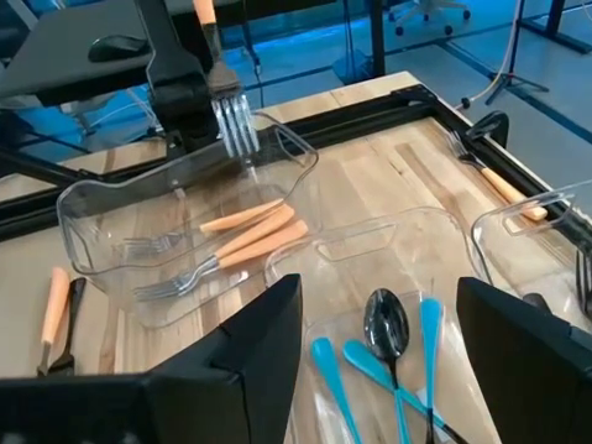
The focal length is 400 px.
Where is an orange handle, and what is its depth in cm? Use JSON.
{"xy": [297, 229], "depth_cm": 49.3}
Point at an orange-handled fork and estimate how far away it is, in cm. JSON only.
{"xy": [261, 240], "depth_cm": 48.1}
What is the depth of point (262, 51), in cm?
324.1
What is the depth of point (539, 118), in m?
2.24
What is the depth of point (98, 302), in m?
0.45
